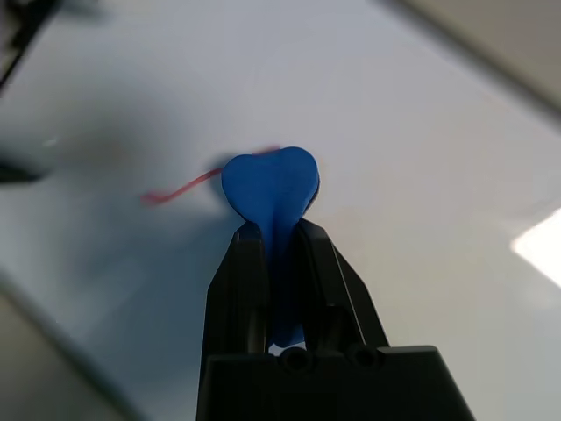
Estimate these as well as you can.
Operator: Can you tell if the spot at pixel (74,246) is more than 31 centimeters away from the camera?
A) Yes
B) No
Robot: B
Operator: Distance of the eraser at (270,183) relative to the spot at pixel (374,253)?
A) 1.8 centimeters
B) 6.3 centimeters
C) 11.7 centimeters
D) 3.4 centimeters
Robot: B
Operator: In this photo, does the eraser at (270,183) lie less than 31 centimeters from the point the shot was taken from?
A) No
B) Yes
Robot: B
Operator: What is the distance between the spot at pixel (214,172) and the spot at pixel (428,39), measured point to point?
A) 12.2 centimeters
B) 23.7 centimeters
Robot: A
